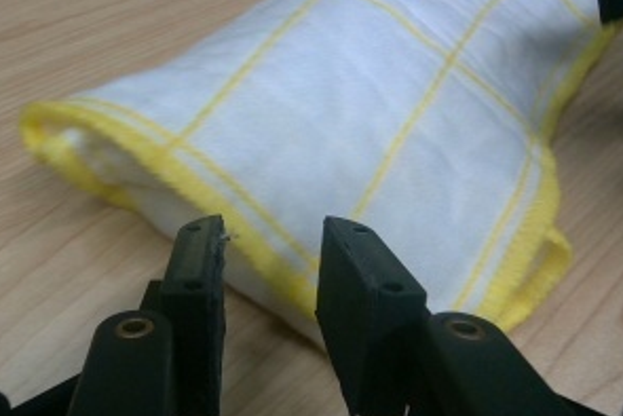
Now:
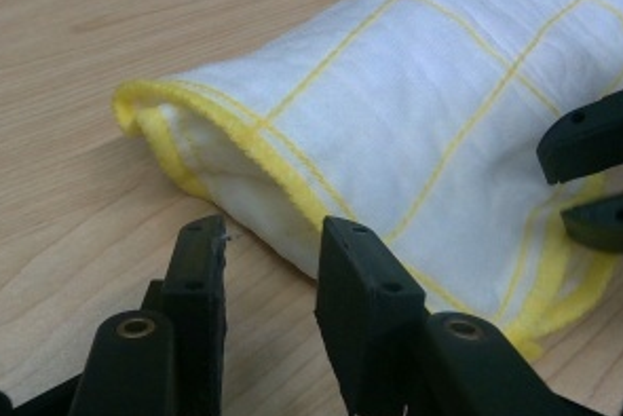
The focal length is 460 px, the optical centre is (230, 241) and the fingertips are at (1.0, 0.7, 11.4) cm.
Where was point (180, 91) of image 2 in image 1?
[85, 114]
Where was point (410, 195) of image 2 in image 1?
[350, 201]
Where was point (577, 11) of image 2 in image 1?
out of view
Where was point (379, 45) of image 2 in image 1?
[304, 44]
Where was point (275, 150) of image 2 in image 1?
[191, 171]
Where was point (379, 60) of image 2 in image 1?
[304, 59]
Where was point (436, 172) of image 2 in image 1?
[379, 171]
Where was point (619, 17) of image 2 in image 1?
out of view
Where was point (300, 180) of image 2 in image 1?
[222, 201]
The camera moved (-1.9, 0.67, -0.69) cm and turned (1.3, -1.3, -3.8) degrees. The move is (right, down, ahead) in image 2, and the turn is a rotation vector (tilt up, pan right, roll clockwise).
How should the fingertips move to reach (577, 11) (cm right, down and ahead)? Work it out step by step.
Same point in image 1: out of view, so can't triangulate
Depth by eye ≈ 17.0 cm
Right of the camera ≈ 13.0 cm
Down from the camera ≈ -8.6 cm
From the fingertips = (right, down, depth) - fingertips = (13.0, -8.6, 17.0) - (1.0, 0.7, 11.4) = (12.0, -9.3, 5.6) cm
Between the fingers? no
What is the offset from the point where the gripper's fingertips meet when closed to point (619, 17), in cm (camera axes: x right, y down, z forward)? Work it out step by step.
Same point in image 1: out of view, so can't triangulate
Depth by eye ≈ 17.1 cm
Right of the camera ≈ 14.6 cm
Down from the camera ≈ -8.4 cm
From the fingertips = (right, down, depth) - fingertips = (14.6, -8.4, 17.1) - (1.0, 0.7, 11.4) = (13.6, -9.1, 5.7) cm
Between the fingers? no
